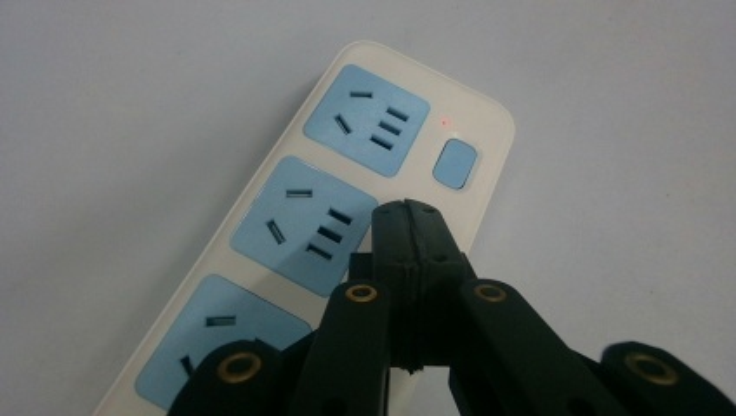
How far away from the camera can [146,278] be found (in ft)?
0.430

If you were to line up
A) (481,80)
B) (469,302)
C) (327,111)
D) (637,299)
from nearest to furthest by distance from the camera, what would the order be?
(469,302) → (327,111) → (637,299) → (481,80)

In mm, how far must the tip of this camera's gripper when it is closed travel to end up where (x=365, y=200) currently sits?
15

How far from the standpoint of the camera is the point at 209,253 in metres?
0.107

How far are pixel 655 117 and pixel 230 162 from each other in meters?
0.200

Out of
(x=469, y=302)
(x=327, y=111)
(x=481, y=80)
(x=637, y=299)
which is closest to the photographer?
(x=469, y=302)

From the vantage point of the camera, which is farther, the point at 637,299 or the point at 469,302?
the point at 637,299

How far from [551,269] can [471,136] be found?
6.6 centimetres

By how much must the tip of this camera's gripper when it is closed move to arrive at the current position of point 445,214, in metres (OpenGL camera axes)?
(0.015, 0.006, -0.007)

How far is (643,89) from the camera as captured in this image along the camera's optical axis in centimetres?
18.8

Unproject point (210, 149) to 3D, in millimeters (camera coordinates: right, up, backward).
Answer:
(-62, 23, -149)

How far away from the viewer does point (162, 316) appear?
100mm

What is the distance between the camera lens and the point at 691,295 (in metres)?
0.156

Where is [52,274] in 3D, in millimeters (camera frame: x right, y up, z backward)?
(-108, -23, -128)

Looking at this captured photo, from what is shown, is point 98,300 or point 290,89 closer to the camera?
point 98,300

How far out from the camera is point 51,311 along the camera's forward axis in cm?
12.4

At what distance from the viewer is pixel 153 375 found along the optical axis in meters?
0.095

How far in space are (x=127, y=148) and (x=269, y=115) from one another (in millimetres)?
56

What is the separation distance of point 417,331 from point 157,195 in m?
0.112

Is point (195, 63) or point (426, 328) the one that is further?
point (195, 63)

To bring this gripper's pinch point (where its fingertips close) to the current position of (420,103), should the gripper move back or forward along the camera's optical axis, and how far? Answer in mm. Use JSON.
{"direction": "forward", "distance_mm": 19}

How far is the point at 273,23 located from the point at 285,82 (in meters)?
0.033

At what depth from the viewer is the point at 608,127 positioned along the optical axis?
6.98 inches

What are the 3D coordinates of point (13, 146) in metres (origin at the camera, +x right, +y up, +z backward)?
(-0.133, 0.023, -0.140)

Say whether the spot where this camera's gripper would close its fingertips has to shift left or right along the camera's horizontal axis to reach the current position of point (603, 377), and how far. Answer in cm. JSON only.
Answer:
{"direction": "right", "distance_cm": 2.7}

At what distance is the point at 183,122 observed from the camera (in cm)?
15.1
